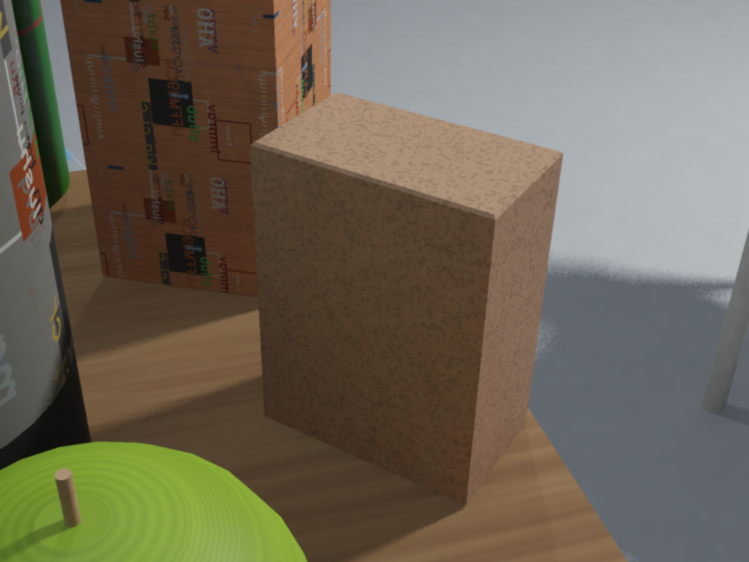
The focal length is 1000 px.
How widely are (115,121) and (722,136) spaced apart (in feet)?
6.027

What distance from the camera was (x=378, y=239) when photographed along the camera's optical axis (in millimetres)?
232

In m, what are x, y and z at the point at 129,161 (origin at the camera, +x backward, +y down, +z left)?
(-0.318, -0.038, 0.078)

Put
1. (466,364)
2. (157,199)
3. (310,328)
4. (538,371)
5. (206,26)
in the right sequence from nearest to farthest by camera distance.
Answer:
(466,364), (310,328), (206,26), (157,199), (538,371)

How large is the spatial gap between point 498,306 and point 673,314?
1.286 metres

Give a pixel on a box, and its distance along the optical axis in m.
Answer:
[401, 286], 0.235 m

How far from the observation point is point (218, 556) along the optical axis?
0.158 m

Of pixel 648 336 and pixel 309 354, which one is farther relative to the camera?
pixel 648 336

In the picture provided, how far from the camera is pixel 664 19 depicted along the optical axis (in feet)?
8.331

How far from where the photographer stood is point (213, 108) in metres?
0.301

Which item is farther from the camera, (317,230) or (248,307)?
(248,307)

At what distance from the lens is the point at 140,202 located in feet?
1.068

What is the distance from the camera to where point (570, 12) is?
2564 mm

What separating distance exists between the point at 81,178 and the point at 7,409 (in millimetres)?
207

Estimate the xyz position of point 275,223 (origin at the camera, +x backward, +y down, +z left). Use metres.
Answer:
(-0.247, -0.014, 0.024)

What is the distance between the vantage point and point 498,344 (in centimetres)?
24.1

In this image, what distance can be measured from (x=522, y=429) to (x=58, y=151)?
0.205m

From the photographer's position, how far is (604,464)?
1190 mm
